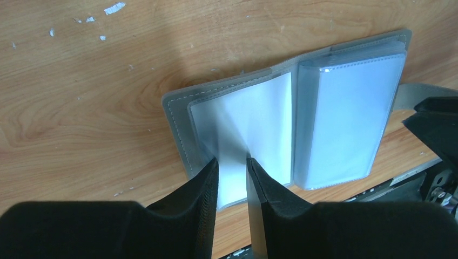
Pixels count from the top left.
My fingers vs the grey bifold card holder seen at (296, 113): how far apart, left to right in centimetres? 4.0 right
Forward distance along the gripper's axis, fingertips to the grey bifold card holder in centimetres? 2.2
